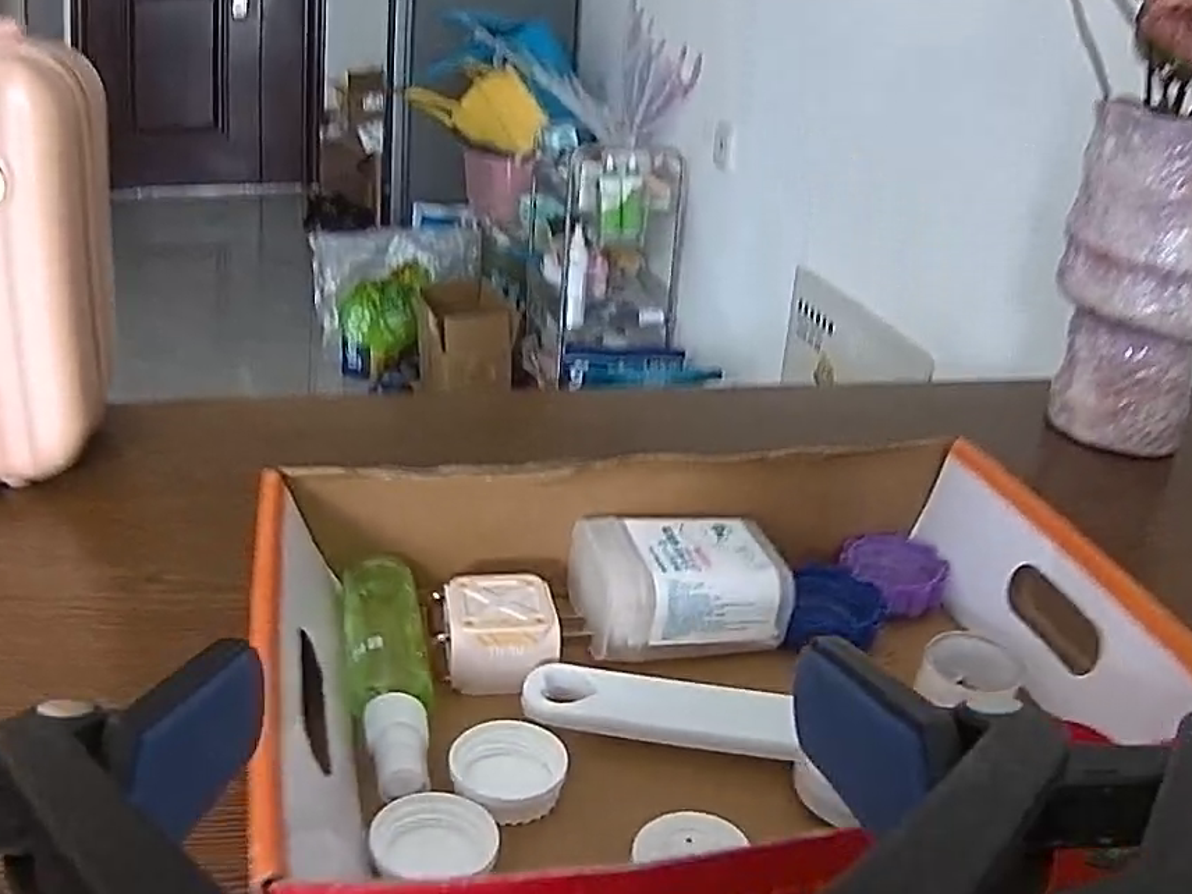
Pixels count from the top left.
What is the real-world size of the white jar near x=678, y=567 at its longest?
about 9.2 centimeters
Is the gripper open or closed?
It is open
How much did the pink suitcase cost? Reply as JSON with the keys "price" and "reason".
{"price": null, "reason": "The photo doesn't show what the suitcase cost."}
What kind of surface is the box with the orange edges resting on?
It is resting on a brown wooden tabletop.
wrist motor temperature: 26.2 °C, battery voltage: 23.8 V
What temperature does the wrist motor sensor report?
The wrist motor temperature is 26.2 °C.
